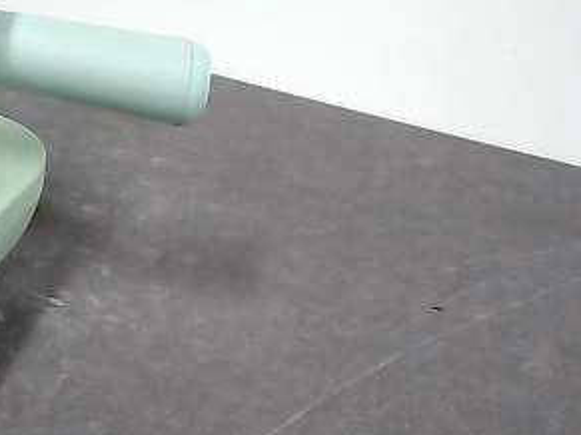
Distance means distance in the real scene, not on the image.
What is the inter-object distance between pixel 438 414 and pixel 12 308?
185mm

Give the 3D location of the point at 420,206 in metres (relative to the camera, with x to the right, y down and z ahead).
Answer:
(0.082, -0.007, 0.581)

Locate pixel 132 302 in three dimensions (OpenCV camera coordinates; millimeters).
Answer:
(-71, 38, 400)

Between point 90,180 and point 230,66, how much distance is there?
256 mm

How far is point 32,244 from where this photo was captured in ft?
1.390

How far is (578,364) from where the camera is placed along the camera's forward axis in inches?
17.56

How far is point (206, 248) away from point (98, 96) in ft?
0.490

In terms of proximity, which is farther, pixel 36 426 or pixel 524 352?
pixel 524 352

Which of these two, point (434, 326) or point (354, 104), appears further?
point (354, 104)

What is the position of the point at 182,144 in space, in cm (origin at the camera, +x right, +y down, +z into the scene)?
(-6.9, -4.7, 58.1)

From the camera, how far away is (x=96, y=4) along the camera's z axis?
71.8 cm

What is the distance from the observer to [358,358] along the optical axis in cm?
40.4

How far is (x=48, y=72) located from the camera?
1.059 feet

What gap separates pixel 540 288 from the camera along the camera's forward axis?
51.5cm

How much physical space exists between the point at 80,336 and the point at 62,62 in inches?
4.45

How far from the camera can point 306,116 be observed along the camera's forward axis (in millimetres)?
687

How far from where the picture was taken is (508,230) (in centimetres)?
58.1

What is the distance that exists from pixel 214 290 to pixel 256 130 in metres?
0.230

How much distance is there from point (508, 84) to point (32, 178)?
0.449 metres

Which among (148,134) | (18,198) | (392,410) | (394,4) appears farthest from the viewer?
(394,4)

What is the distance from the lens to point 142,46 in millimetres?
331

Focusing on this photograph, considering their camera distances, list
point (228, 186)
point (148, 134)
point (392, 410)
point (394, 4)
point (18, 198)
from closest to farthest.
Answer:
point (18, 198) → point (392, 410) → point (228, 186) → point (148, 134) → point (394, 4)

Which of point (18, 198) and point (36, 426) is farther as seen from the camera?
point (18, 198)
